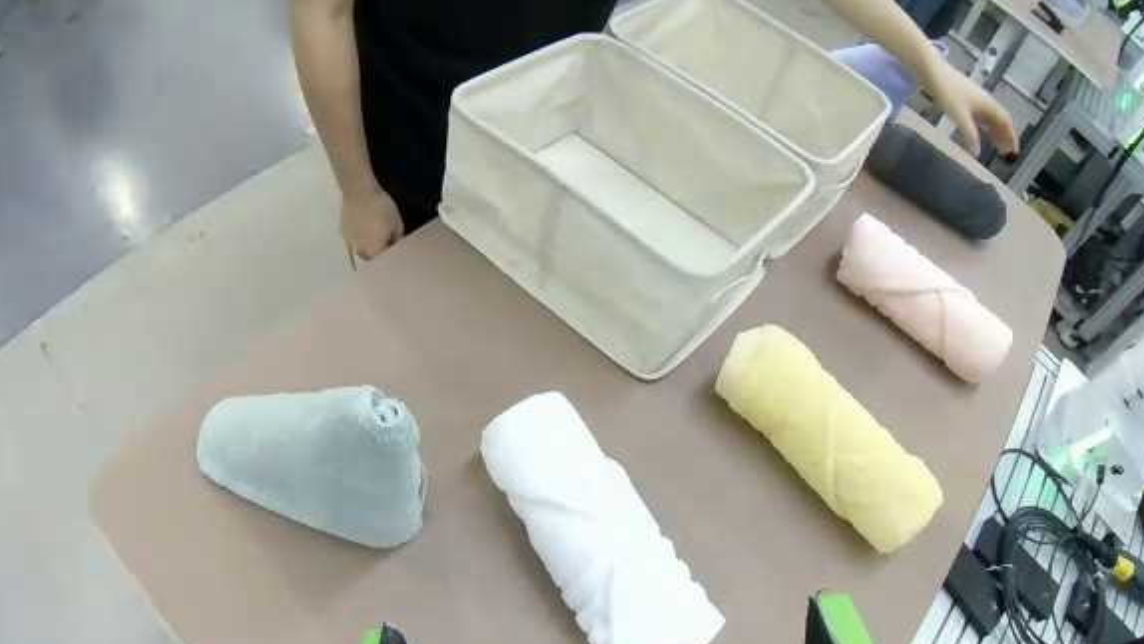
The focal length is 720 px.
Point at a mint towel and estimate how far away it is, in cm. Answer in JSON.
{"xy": [327, 459], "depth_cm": 41.2}
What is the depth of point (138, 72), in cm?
202.5
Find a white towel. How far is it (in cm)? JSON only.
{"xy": [642, 613], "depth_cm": 46.0}
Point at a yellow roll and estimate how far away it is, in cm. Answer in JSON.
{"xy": [873, 483], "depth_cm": 54.3}
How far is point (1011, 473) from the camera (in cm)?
84.4
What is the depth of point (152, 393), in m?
1.487
